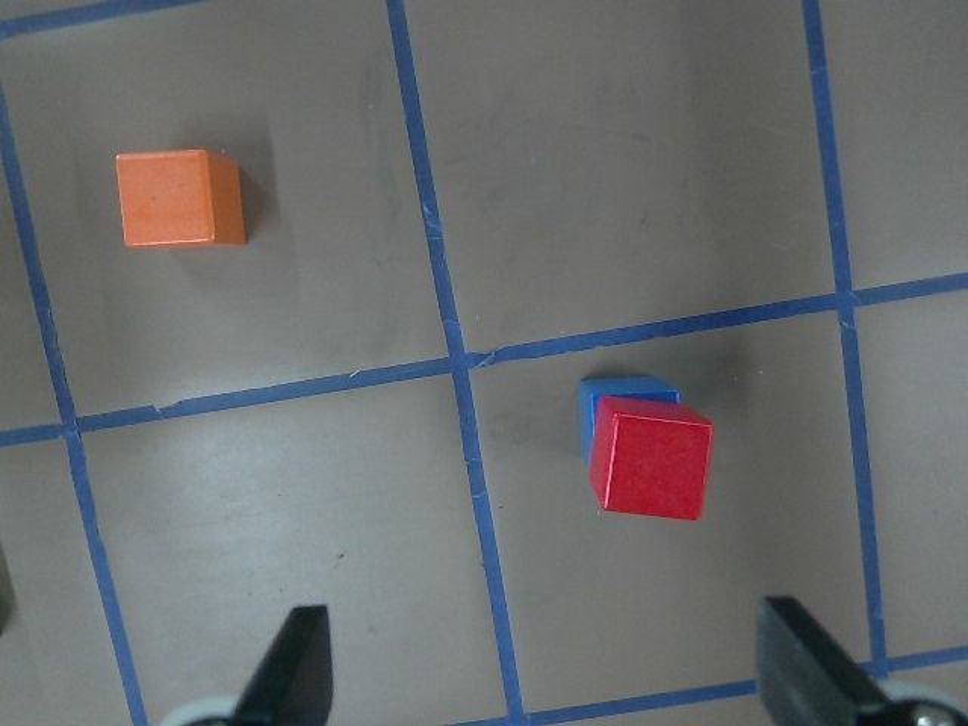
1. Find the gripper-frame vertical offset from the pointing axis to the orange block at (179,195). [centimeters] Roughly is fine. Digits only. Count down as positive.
-13
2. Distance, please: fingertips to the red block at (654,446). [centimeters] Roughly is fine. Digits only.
19
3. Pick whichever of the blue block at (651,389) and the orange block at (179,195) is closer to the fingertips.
blue block
